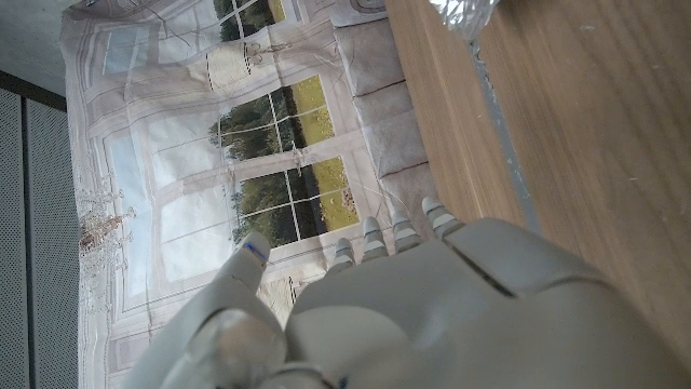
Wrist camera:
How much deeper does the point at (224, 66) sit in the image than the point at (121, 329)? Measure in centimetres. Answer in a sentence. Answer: The range offset of the point at (224, 66) beyond the point at (121, 329) is 9.1cm.
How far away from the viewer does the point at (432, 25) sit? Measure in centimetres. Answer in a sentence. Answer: The point at (432, 25) has a depth from the camera of 33.2cm.
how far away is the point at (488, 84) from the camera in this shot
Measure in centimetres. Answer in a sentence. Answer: By my estimate, the point at (488, 84) is 23.9cm from the camera.
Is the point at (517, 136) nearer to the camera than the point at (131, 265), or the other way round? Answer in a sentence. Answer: The nearer to the camera, of the point at (131, 265) and the point at (517, 136), is the point at (517, 136).
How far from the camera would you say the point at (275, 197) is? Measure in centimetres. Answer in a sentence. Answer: Looking through the camera, the point at (275, 197) is about 49.5cm away.
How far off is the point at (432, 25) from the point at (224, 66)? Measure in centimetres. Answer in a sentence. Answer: Between the point at (224, 66) and the point at (432, 25), the distance is 50.7cm.
